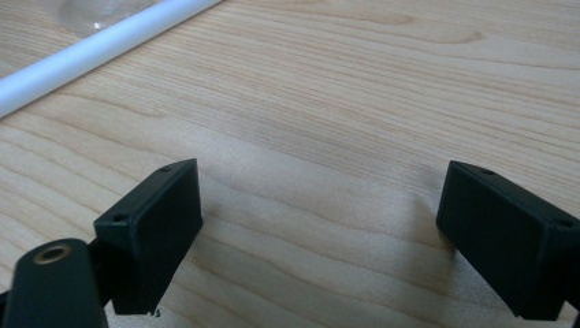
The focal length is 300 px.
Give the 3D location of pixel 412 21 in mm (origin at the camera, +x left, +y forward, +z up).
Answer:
(-62, 148, 71)

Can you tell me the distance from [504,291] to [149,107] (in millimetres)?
133

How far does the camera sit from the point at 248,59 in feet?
0.448

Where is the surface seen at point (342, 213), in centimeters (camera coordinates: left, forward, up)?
(-1.8, 10.3, -1.7)

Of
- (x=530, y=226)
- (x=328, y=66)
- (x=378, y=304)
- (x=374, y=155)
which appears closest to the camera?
(x=530, y=226)

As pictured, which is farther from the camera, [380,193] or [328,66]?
[328,66]

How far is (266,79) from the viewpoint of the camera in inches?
5.15

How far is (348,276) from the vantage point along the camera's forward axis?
0.093m

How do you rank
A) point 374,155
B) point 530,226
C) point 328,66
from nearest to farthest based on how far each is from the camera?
point 530,226, point 374,155, point 328,66

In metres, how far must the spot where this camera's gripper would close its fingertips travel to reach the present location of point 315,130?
0.021

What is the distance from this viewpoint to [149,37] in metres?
0.142

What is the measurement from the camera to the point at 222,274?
0.309 ft

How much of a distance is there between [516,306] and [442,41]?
0.393 feet

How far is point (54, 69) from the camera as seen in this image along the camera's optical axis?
12.4 centimetres

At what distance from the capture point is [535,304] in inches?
2.45

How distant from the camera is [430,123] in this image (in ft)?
0.392

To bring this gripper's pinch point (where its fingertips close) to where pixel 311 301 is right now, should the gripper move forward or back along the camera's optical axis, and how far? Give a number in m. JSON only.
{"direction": "back", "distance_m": 0.022}

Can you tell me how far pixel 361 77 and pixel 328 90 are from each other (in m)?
0.017

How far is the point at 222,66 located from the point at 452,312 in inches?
5.03

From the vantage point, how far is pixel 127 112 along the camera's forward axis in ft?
0.404

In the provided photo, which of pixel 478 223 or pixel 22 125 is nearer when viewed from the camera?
pixel 478 223

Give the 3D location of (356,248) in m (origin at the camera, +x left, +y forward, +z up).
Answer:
(-0.022, 0.097, -0.028)

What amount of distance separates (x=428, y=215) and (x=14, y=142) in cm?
16.0

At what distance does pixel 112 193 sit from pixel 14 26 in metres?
0.116

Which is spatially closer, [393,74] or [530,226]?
[530,226]

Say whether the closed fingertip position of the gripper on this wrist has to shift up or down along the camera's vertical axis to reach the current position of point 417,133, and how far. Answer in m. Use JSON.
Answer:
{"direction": "up", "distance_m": 0.018}

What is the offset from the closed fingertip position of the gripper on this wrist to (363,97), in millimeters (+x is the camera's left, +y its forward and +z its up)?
(-22, 14, 34)
